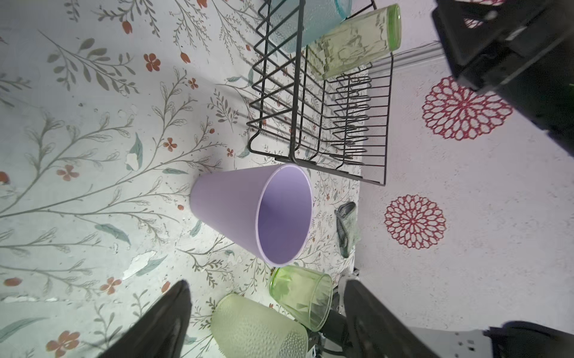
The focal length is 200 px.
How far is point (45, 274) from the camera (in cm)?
15.8
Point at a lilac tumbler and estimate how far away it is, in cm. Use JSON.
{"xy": [254, 203], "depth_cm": 15.4}
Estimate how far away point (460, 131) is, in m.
0.622
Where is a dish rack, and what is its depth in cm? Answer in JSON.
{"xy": [321, 116], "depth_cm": 47.1}
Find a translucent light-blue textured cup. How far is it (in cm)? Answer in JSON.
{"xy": [326, 12], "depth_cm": 25.4}
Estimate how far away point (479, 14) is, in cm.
20.5
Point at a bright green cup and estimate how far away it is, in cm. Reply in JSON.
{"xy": [300, 287], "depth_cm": 32.5}
